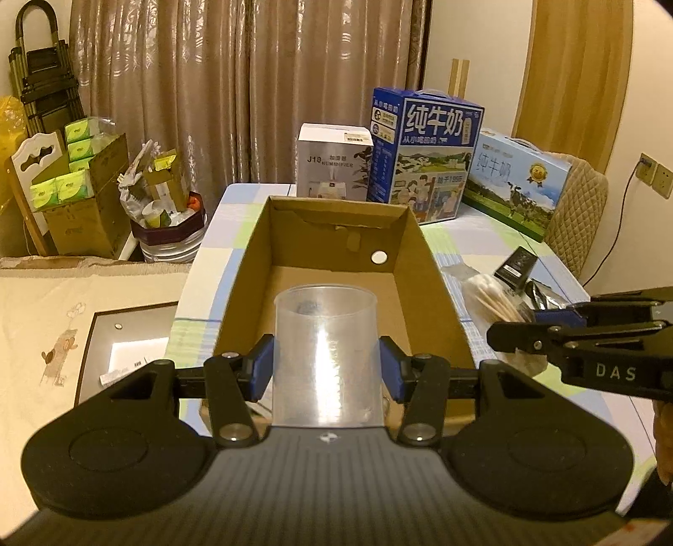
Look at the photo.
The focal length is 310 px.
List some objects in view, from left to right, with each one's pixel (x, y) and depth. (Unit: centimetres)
1. green tissue pack: [72, 187]; 73.8 cm
2. green tissue pack: [75, 166]; 95.3 cm
3. green tissue pack: [78, 130]; 89.5 cm
4. green tissue pack: [88, 148]; 94.4 cm
5. brown cardboard box: [99, 225]; 87.0 cm
6. brown cardboard box: [168, 182]; 96.9 cm
7. white product box: [334, 161]; 54.0 cm
8. open cardboard box: [382, 250]; 49.7 cm
9. blue milk carton box: [425, 143]; 53.7 cm
10. light blue milk box: [520, 185]; 64.6 cm
11. beige quilted chair: [572, 229]; 84.5 cm

